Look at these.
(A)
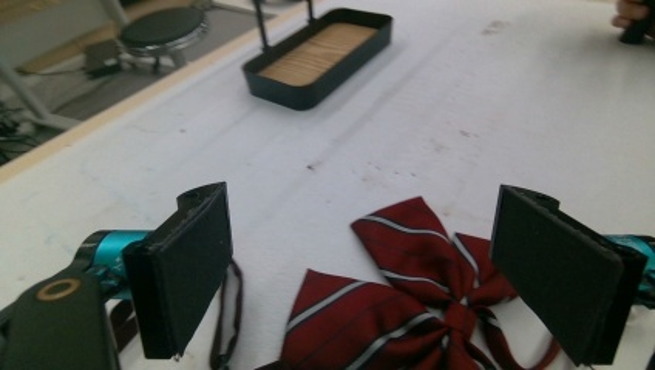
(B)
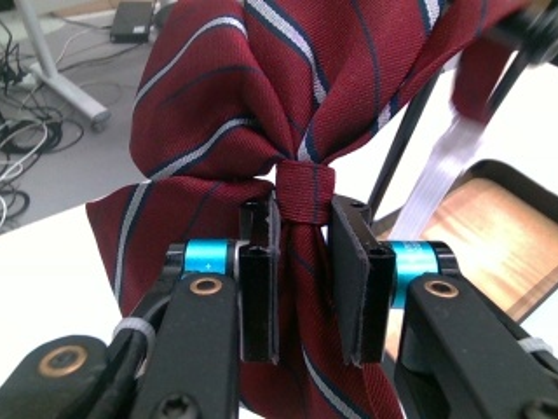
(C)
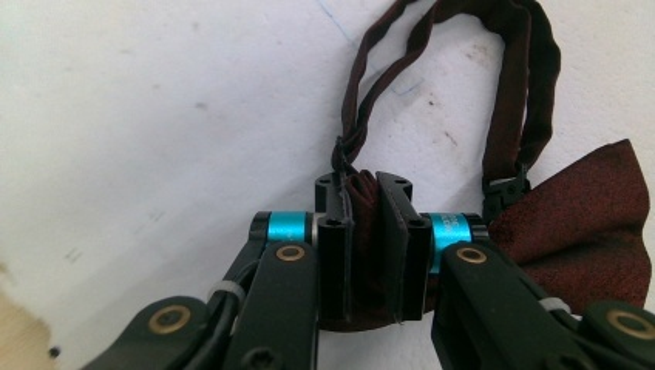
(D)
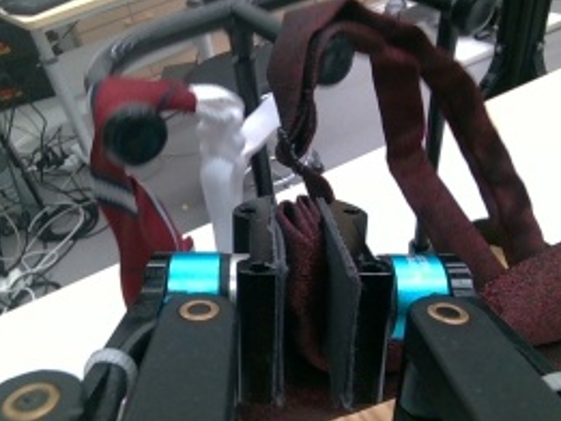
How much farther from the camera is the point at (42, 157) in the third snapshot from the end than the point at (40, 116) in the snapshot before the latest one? 1124 mm.
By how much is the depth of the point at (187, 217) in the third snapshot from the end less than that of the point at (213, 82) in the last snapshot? 1035 mm.
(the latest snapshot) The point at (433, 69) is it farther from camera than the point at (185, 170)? No.
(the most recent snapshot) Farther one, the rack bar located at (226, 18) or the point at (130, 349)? The rack bar located at (226, 18).
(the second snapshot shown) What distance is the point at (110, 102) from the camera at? ~1473 mm.
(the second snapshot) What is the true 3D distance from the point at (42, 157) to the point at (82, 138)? ~148 mm.
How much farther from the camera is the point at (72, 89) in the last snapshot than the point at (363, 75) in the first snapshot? 1158 mm.
